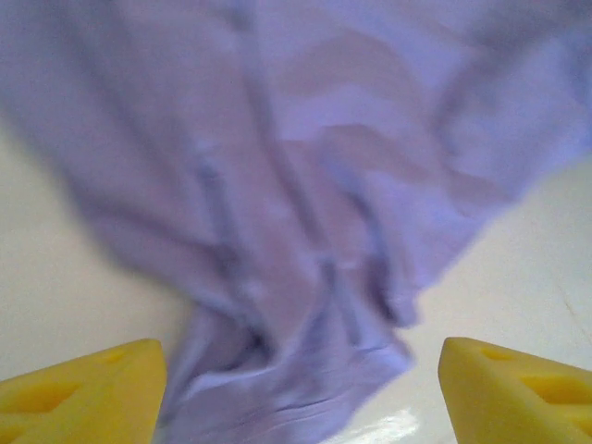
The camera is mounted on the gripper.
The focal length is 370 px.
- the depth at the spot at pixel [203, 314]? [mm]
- The spot at pixel [203, 314] sits about 190 mm away.
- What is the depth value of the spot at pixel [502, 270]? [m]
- Around 0.267 m.
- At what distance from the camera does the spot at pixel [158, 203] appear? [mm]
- 197 mm, roughly.
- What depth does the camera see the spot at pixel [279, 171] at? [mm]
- The depth is 226 mm.
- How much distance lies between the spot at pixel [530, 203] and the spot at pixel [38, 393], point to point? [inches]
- ~13.1 in
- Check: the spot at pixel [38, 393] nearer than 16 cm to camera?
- Yes
